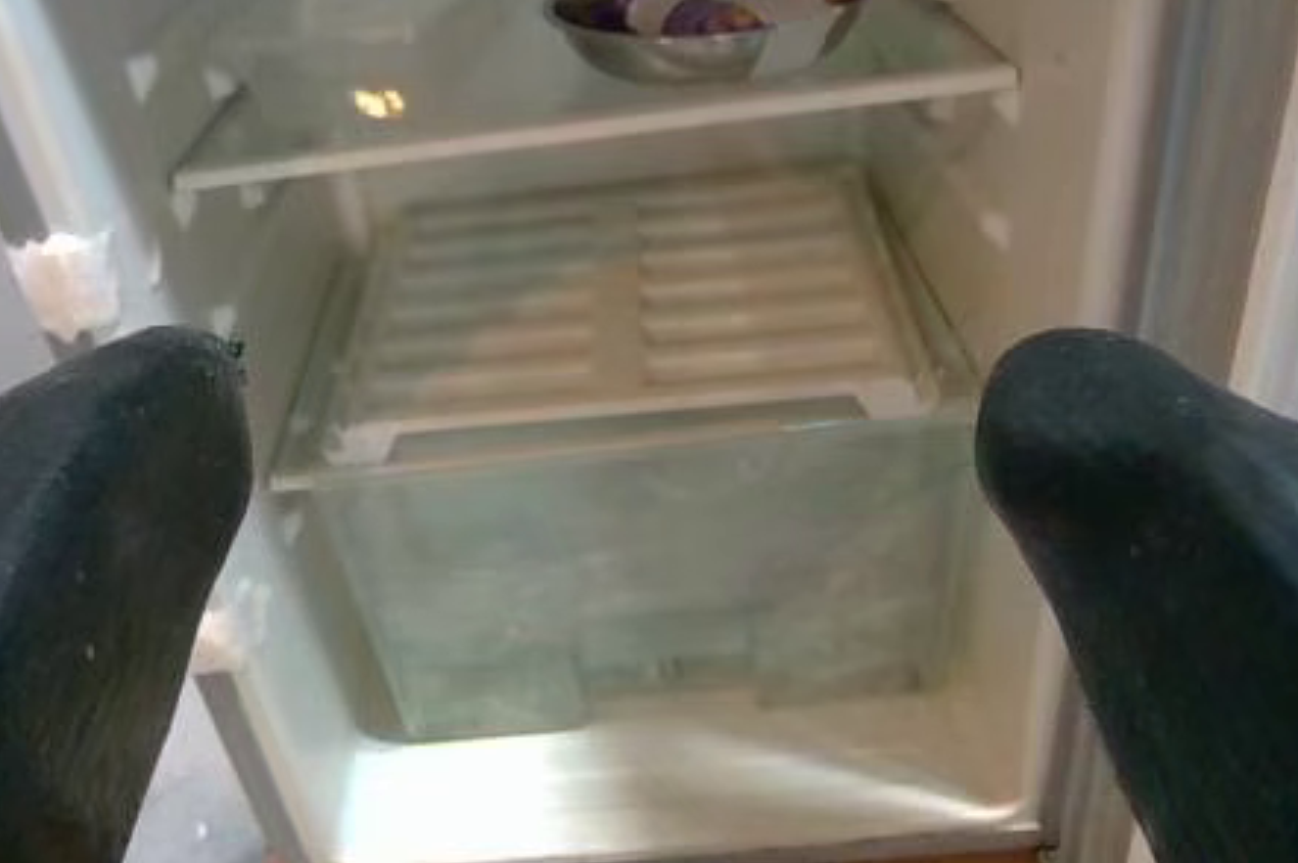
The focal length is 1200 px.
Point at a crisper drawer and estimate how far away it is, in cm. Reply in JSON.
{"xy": [782, 562], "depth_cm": 65.0}
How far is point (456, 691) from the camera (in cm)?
70.8
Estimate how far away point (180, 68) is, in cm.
55.0
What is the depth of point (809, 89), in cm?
51.2
